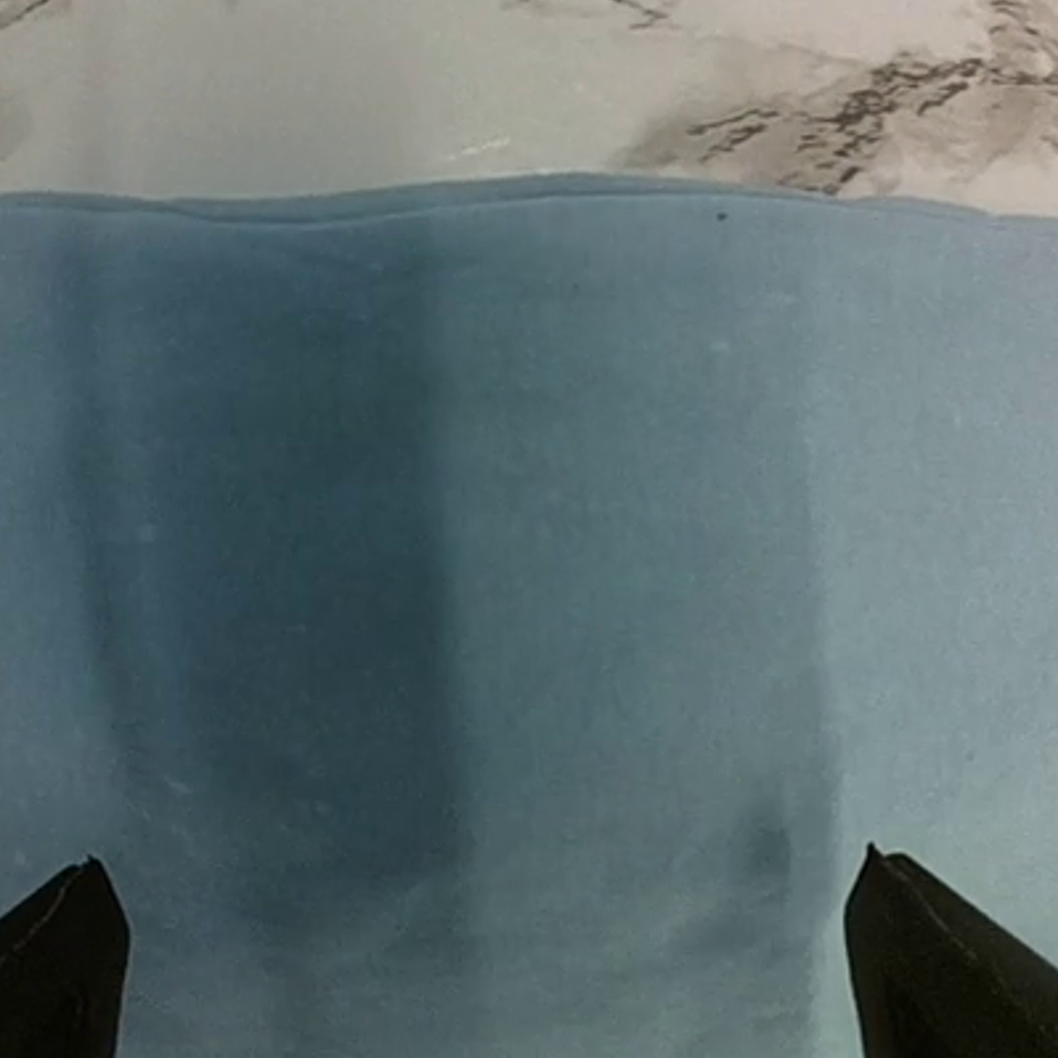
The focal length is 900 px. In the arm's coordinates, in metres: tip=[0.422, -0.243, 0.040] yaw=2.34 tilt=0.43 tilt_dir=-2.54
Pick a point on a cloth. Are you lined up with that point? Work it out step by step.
Cloth: pixel (481, 582)
Where the gripper would land: (471, 820)
Error right in the picture ≈ 0.002 m
Error up in the picture ≈ 0.037 m
Picture right, in the arm's axes = (cos(yaw), sin(yaw)) = (cos(2.34), sin(2.34)) = (-0.696, 0.718)
Picture up, in the arm's axes = (-sin(yaw), cos(yaw)) = (-0.718, -0.696)
Move = error right × picture right + error up × picture up = 0.002 × (-0.696, 0.718) + 0.037 × (-0.718, -0.696) = (-0.028, -0.024) m
Target = tip + move = (0.422, -0.243) + (-0.028, -0.024) = (0.394, -0.267) m
Length of the move = √((-0.028)² + (-0.024)²) = 0.037 m
Lined up (within 0.02 m)? 0.037 ≥ 0.02, so no
